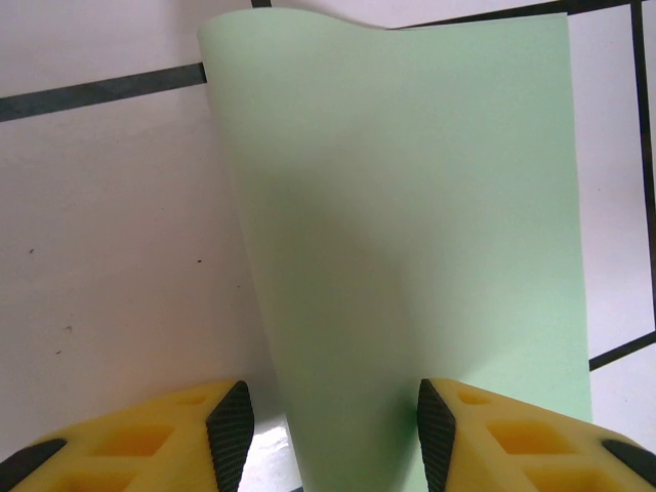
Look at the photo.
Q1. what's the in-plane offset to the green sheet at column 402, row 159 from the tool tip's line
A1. Right 0.016 m / up 0.049 m

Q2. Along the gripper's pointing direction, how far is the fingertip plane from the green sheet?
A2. 0.024 m

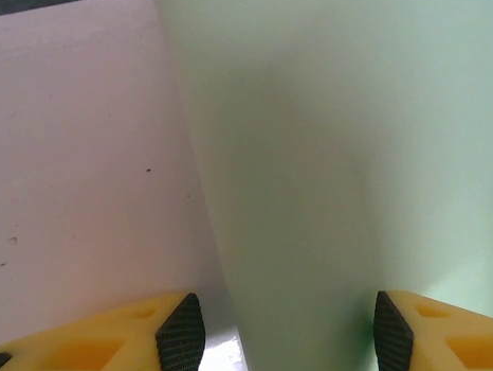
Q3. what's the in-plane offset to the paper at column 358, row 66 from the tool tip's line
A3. Right 0.016 m / up 0.049 m

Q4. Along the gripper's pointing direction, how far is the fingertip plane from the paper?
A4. 0.024 m

